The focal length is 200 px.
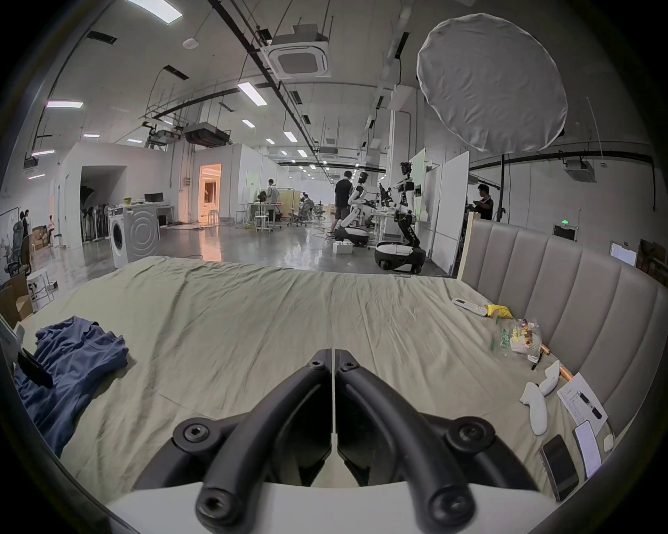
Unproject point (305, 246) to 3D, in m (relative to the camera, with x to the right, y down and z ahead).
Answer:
(-0.564, -0.401, 3.808)

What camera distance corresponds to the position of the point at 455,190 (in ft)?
7.60

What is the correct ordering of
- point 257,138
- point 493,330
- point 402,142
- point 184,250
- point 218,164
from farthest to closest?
point 257,138 → point 218,164 → point 402,142 → point 184,250 → point 493,330

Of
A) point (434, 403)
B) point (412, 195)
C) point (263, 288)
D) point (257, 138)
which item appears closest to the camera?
point (434, 403)

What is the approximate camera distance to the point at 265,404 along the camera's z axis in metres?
0.06

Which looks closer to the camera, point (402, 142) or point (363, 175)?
point (363, 175)

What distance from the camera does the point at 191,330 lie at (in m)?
0.40

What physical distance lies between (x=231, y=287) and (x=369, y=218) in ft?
13.62

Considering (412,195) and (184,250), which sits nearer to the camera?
(412,195)

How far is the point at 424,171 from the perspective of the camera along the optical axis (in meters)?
3.25

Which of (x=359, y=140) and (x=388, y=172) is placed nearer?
(x=388, y=172)

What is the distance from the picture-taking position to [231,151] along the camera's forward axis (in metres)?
5.69

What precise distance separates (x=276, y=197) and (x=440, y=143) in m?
5.97

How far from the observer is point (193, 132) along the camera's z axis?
4.31 m

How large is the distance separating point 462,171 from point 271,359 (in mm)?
2899

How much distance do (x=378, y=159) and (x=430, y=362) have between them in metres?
7.49

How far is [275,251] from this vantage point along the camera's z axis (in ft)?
10.94

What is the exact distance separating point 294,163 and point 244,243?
4.49 meters

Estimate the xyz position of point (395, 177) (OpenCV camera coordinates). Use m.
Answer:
(1.769, -2.604, 5.207)

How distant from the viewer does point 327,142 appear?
682.0cm

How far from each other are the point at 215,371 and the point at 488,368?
613 millimetres

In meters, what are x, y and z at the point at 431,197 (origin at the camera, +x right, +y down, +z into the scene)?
(1.840, -1.312, 3.288)

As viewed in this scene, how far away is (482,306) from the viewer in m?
0.64
